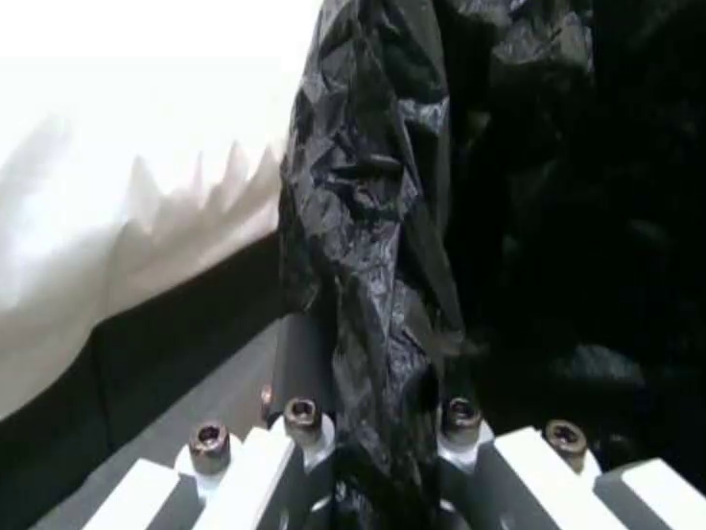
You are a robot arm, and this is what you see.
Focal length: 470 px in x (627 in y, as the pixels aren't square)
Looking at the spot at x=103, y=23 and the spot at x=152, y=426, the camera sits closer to the spot at x=103, y=23.
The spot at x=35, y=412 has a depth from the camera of 30 cm.
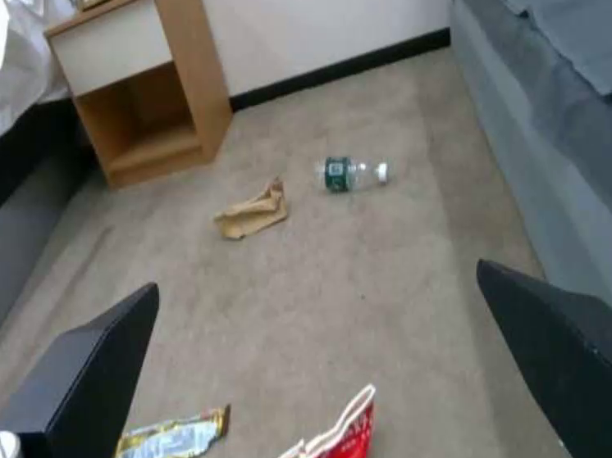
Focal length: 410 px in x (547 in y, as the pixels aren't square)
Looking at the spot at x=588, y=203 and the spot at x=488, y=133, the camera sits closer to the spot at x=588, y=203.
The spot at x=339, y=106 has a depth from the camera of 134 cm.
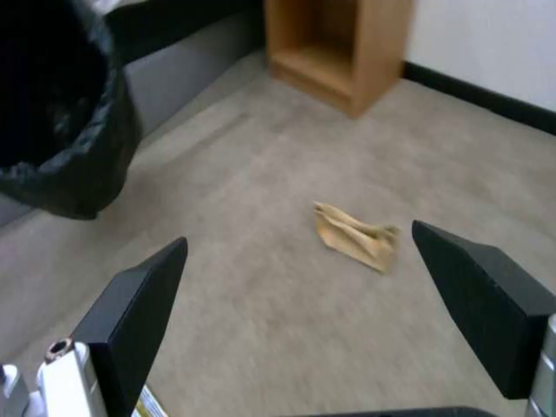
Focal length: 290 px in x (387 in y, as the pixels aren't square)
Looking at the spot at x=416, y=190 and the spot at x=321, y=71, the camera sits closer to the spot at x=416, y=190.
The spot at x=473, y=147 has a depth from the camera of 81 cm.
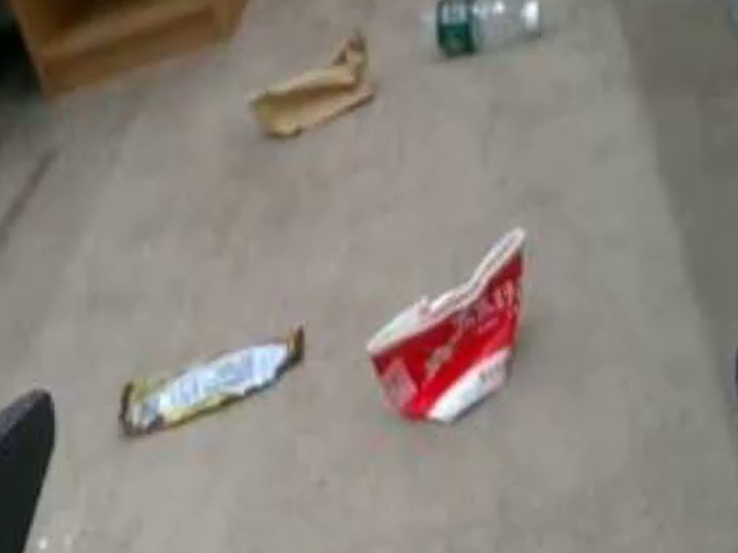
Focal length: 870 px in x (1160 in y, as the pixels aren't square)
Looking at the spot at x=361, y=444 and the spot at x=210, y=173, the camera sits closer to the spot at x=361, y=444.
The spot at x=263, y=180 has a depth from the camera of 121 cm.
